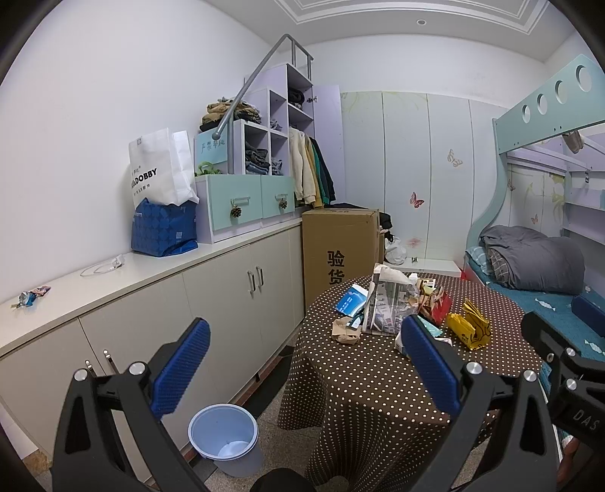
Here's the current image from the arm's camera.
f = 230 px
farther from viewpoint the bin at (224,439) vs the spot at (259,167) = spot at (259,167)
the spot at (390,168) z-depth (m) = 1.77
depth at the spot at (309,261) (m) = 1.48
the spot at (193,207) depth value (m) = 0.86
